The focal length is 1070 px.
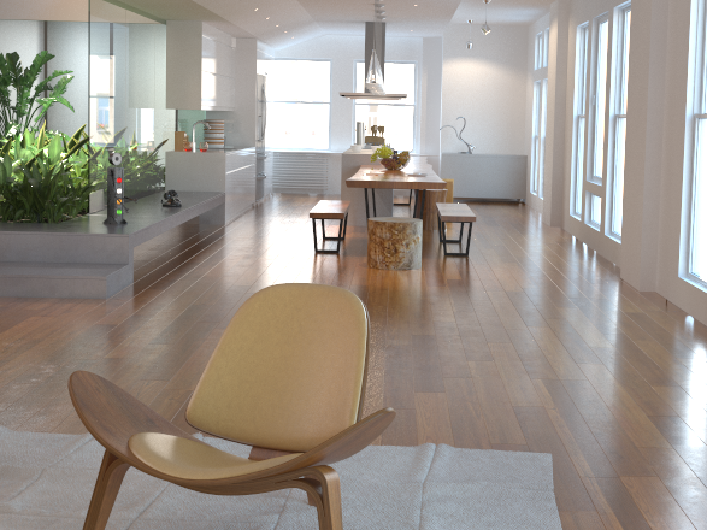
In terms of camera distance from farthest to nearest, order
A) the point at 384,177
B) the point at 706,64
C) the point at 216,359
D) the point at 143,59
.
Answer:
the point at 143,59 → the point at 384,177 → the point at 706,64 → the point at 216,359

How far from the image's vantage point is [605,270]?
29.7 feet

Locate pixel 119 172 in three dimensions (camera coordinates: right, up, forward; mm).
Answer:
(-1819, 723, 8448)

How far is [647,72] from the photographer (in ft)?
25.6

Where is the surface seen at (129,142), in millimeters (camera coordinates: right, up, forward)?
(-2173, 1193, 10500)

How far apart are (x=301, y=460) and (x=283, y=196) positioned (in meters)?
13.8

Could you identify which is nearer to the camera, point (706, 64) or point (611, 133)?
point (706, 64)

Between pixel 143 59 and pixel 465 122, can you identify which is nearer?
pixel 143 59

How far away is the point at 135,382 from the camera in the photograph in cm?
510

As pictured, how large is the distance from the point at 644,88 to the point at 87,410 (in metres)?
5.98

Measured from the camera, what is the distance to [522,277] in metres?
8.57

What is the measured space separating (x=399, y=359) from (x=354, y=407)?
256 centimetres

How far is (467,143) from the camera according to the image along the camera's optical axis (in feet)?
53.3

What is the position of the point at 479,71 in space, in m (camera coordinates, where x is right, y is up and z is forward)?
(1.95, 2.98, 16.27)

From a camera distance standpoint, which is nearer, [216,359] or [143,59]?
[216,359]

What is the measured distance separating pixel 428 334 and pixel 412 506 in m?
2.82

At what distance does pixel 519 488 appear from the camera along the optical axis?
367 cm

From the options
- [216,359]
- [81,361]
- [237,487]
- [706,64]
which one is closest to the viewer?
[237,487]

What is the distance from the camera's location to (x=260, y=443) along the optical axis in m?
3.22

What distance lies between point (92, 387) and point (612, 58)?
7.73m

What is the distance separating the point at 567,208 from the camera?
12142 millimetres

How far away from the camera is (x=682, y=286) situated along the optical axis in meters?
7.24

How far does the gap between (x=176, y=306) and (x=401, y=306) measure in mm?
1476
